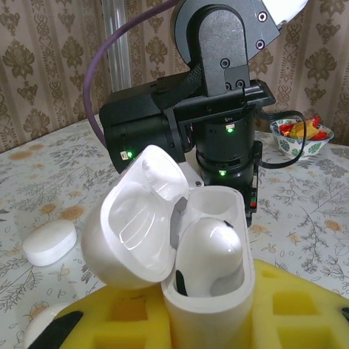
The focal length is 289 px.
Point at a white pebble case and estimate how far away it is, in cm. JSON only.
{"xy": [50, 241], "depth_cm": 31.6}
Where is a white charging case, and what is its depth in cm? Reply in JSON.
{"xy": [208, 319], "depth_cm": 5.6}
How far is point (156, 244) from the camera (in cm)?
6.7
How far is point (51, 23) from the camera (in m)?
0.620
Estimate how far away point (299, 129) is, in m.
0.576
